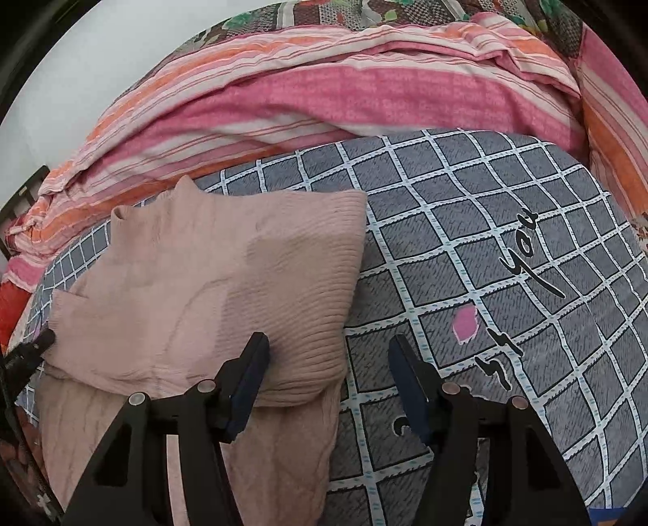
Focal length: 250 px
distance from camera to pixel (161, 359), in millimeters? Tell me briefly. The distance from the camera to pixel (161, 359) is 125 mm.
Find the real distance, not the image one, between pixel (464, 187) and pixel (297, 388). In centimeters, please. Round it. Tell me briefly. The actual distance between pixel (464, 187) and pixel (297, 388) is close to 19 cm.
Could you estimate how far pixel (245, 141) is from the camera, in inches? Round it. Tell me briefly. Pixel (245, 141) has a depth from the camera of 10 in.
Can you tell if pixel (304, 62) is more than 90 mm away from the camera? Yes.
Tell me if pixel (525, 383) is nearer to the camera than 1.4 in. No.
